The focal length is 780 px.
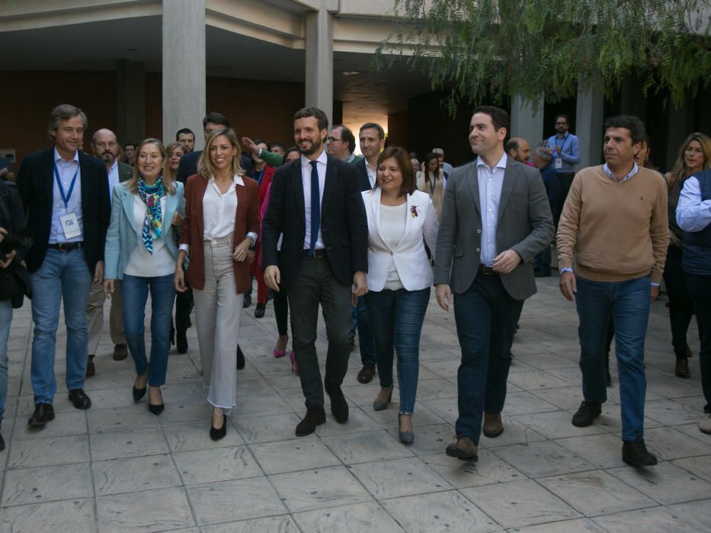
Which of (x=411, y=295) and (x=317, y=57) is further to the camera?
(x=317, y=57)

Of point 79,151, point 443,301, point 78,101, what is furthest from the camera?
point 78,101

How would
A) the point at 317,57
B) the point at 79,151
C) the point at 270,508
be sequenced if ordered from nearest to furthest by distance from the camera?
the point at 270,508 → the point at 79,151 → the point at 317,57

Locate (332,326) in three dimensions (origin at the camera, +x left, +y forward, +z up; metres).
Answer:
(0.15, 5.06, -0.39)

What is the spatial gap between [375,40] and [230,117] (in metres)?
7.97

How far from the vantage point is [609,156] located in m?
4.76

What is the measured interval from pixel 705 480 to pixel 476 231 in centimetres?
189

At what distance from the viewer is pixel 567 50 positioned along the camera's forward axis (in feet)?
25.2

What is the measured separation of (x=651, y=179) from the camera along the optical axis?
4.79 metres

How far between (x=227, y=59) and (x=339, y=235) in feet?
56.8

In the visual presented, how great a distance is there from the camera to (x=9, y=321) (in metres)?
4.86

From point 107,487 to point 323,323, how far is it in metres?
4.50

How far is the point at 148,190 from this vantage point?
543cm

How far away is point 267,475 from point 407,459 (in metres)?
0.84

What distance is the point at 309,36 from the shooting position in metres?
17.9

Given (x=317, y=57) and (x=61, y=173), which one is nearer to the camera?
(x=61, y=173)

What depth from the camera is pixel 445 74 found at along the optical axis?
29.6 ft

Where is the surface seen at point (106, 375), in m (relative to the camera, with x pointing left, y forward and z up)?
(2.05, 6.41, -0.89)

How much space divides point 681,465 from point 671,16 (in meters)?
4.80

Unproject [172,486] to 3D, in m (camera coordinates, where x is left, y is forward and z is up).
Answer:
(0.98, 4.18, -1.19)

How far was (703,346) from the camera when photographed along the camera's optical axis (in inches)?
208

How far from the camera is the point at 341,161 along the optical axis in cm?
509

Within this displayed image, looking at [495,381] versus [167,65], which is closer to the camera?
[495,381]
